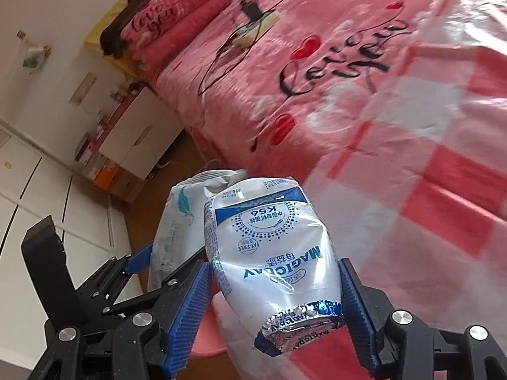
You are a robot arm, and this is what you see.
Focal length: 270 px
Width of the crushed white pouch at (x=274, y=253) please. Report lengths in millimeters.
50 mm
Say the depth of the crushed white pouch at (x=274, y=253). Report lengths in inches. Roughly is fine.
4 in
